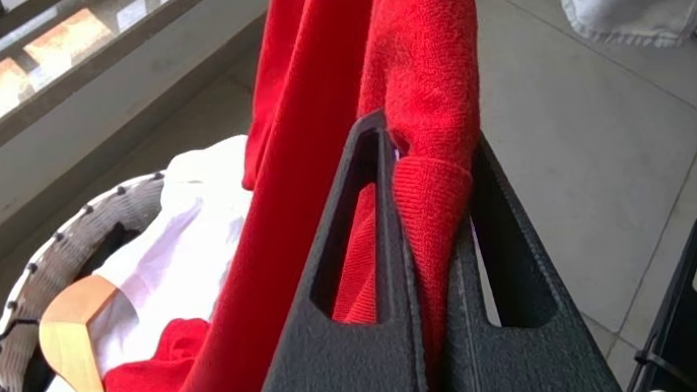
As seen in the photo, which lies farther from the camera: the spot at column 689, row 151 or the spot at column 67, row 202?
Answer:
the spot at column 689, row 151
As seen in the photo, which lies farther from the camera: the spot at column 588, row 121 or the spot at column 112, row 181?
Answer:
the spot at column 588, row 121
As seen in the photo, which lies farther from the camera: the spot at column 12, row 130 or the spot at column 99, row 357?
Answer:
the spot at column 12, row 130
Find the depth of the spot at column 404, row 110.
Answer:
4.0 inches
What's the length of the vector from the spot at column 12, row 130 to the spot at column 404, row 110?
Answer:
34.7 inches
